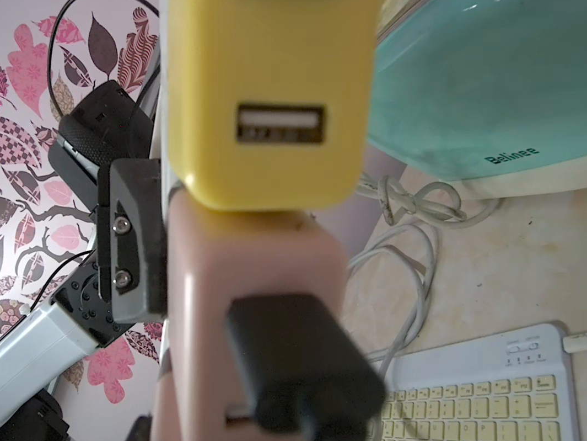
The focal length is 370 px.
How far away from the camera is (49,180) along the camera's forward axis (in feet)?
2.013

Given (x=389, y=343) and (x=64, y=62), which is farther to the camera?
(x=64, y=62)

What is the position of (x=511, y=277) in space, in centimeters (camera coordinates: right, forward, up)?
(18.2, 37.9, -4.7)

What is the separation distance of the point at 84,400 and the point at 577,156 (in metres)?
0.844

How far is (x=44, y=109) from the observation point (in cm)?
59.1

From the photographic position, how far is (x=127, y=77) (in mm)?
610

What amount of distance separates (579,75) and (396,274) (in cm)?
31.8

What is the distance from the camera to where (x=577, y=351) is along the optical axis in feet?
0.988

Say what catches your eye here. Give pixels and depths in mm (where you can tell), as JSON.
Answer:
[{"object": "yellow keyboard", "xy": [490, 420], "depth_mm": 333}, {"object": "pink adapter", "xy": [251, 260]}, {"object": "mint toaster", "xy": [548, 78], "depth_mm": 273}, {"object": "yellow adapter", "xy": [268, 49], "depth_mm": 55}, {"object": "black plug", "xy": [297, 357]}]

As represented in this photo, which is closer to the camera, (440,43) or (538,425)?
(440,43)

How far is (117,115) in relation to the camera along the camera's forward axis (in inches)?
8.48

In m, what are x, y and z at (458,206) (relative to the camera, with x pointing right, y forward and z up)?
(0.161, 0.431, 0.013)

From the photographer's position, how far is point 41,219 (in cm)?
62.3

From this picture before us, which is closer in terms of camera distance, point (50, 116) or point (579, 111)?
point (579, 111)

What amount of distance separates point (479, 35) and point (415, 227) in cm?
31.2

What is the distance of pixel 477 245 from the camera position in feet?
1.420

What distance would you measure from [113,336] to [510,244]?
1.181ft

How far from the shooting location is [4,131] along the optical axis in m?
0.582
